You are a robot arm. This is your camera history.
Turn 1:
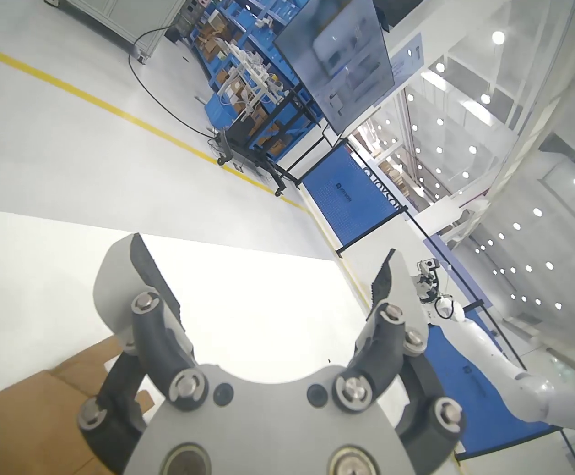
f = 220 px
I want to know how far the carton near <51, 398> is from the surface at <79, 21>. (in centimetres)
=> 315
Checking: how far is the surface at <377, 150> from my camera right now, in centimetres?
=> 567
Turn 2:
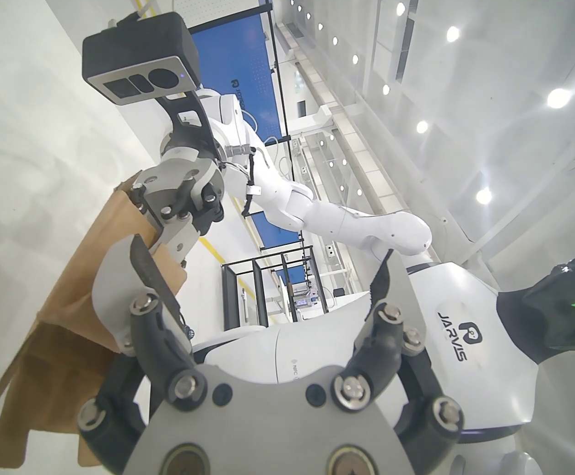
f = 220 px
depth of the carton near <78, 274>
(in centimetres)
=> 9
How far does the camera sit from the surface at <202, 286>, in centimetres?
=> 193
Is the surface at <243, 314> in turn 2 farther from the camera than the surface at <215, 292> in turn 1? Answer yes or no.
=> Yes
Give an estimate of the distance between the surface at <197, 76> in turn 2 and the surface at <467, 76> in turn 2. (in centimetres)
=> 497
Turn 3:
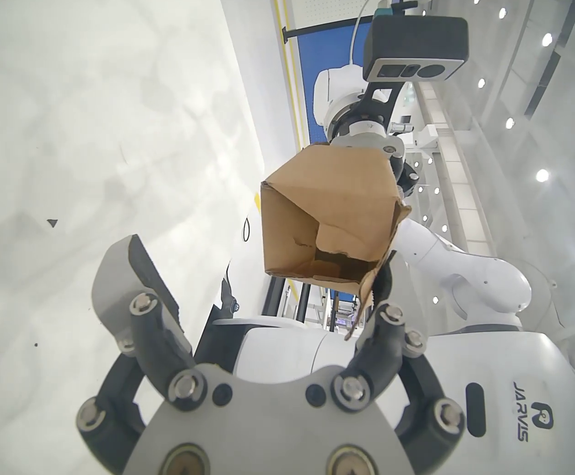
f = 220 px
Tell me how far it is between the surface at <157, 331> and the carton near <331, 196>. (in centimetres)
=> 11
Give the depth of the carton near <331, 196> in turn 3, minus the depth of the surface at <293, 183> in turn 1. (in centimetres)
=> -396
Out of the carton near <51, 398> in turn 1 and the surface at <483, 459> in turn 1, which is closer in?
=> carton near <51, 398> in turn 1
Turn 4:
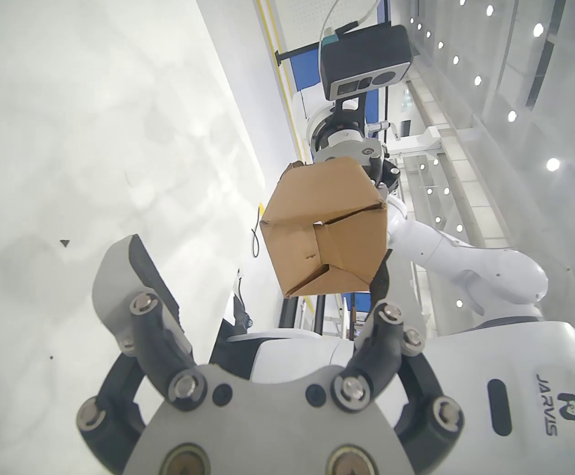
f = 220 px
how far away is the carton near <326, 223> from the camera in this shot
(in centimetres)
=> 16
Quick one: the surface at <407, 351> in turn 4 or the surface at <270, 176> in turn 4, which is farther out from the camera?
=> surface at <270, 176> in turn 4
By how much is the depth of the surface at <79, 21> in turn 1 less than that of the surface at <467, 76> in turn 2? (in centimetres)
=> 172
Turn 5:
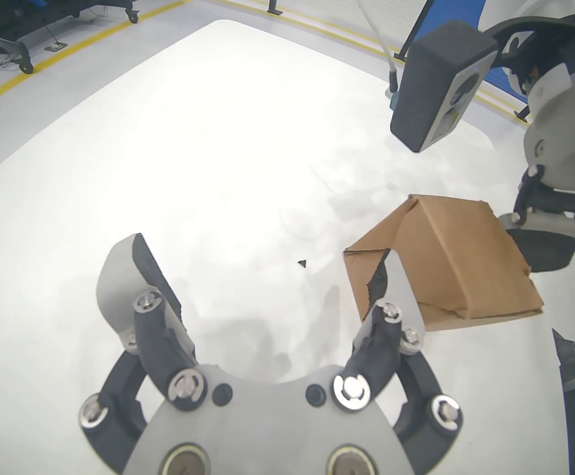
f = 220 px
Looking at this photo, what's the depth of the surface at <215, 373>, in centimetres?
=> 6
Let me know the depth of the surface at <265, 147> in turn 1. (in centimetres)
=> 282
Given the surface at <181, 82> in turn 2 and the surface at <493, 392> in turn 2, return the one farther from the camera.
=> surface at <493, 392> in turn 2
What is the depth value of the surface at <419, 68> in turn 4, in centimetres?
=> 570
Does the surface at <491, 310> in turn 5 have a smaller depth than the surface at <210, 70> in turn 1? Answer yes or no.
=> Yes
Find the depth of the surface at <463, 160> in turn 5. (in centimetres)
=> 35
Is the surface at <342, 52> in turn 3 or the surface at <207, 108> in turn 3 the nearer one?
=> surface at <207, 108> in turn 3
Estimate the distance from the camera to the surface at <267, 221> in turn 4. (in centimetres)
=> 15
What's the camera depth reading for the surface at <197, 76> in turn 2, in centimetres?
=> 14
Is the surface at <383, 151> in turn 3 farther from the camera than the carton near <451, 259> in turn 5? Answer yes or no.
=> Yes
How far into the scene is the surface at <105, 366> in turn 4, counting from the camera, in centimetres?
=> 21
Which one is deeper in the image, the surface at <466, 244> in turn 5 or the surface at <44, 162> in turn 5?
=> surface at <44, 162> in turn 5
